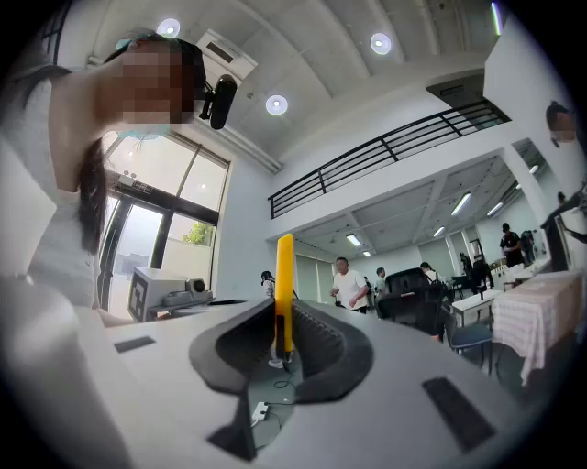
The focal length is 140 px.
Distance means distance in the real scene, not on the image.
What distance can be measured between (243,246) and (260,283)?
89.0 centimetres

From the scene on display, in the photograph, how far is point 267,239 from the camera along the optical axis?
11.111 ft

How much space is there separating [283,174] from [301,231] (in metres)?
1.779

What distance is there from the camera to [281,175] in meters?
3.995

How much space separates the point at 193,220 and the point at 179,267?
3.128 ft

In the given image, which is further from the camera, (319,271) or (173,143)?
(319,271)

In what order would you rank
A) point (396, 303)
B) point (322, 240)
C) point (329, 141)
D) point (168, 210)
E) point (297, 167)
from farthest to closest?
1. point (322, 240)
2. point (297, 167)
3. point (329, 141)
4. point (168, 210)
5. point (396, 303)

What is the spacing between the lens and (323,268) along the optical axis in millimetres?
6048

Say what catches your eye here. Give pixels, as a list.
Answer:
- thin yellow bar (284,294)

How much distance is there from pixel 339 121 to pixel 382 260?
5687 millimetres

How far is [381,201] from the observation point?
246.5 centimetres

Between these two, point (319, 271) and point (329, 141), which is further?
point (319, 271)

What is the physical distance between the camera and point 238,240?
2.810 metres

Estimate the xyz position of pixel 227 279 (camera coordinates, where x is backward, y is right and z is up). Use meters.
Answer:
(-2.383, -1.091, -0.843)

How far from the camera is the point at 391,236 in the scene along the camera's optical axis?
4295 millimetres

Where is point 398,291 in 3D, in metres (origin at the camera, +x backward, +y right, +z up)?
(-0.781, 0.784, -0.405)

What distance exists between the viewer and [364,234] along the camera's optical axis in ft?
12.583

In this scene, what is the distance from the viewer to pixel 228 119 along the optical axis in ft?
10.130
